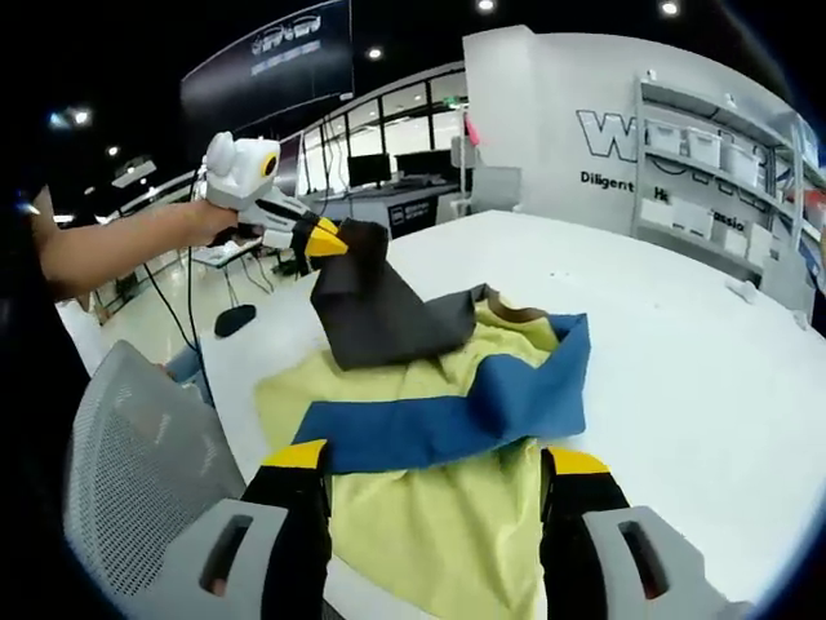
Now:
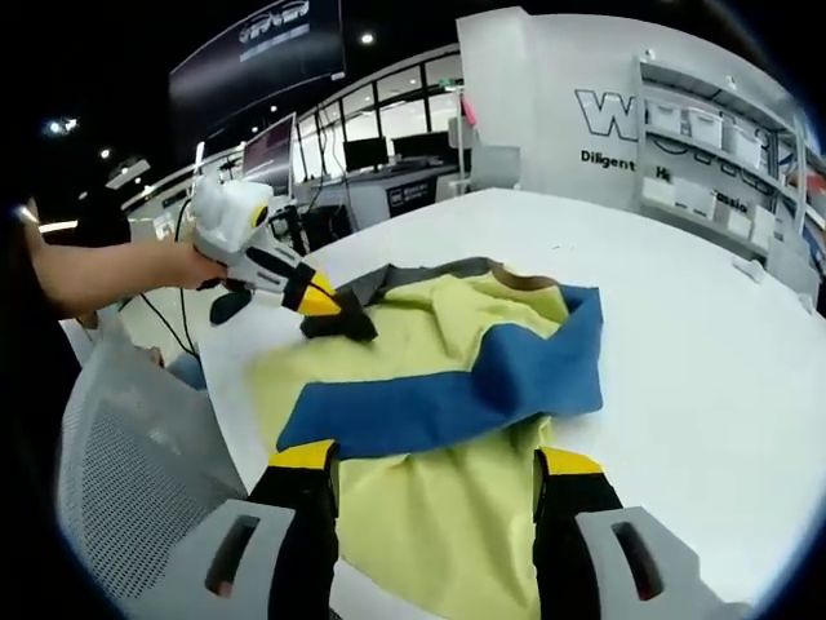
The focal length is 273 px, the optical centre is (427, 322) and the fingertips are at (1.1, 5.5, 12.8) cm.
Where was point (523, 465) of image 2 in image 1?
[512, 482]
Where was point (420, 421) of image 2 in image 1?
[417, 440]
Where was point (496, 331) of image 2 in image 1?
[490, 360]
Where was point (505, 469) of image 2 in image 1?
[495, 485]
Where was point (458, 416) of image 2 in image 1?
[453, 437]
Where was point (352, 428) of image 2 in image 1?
[355, 444]
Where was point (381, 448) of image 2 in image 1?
[381, 464]
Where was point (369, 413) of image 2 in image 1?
[372, 432]
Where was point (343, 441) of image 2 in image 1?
[345, 455]
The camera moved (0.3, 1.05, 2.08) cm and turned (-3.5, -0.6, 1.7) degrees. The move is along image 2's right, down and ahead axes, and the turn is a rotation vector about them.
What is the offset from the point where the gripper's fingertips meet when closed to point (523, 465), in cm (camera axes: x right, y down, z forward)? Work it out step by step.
In image 1: (512, 482)
Lens distortion: too large to triangulate
Depth ≈ 16.4 cm
Right of the camera ≈ 6.7 cm
Down from the camera ≈ 10.0 cm
From the fingertips = (right, down, depth) − fingertips = (6.7, 10.0, 16.4) − (1.1, 5.5, 12.8) = (5.6, 4.5, 3.6) cm
Is that point where the fingertips would close? no
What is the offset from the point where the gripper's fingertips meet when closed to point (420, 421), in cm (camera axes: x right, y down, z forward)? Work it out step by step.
In image 1: (417, 440)
Lens distortion: small
With the camera's turn undone = (417, 440) rotated by (3.5, 0.6, -1.7) degrees = (423, 421)
Disparity in x = 423 − 420 = 3 px, too small to triangulate
Depth ≈ 19.5 cm
Right of the camera ≈ -0.6 cm
Down from the camera ≈ 7.4 cm
From the fingertips = (right, down, depth) − fingertips = (-0.6, 7.4, 19.5) − (1.1, 5.5, 12.8) = (-1.7, 1.9, 6.7) cm
Is that point where the fingertips would close? no
